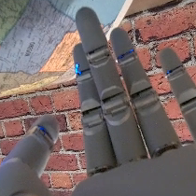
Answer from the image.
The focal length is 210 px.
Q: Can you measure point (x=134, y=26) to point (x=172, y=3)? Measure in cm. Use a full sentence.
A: From point (x=134, y=26) to point (x=172, y=3) it is 10.4 centimetres.
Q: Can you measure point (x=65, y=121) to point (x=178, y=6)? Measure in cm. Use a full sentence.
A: From point (x=65, y=121) to point (x=178, y=6) it is 44.9 centimetres.
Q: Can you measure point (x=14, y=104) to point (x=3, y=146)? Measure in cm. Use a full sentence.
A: From point (x=14, y=104) to point (x=3, y=146) it is 18.0 centimetres.
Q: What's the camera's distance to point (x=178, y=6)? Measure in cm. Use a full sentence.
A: The distance from the camera to point (x=178, y=6) is 51.3 centimetres.
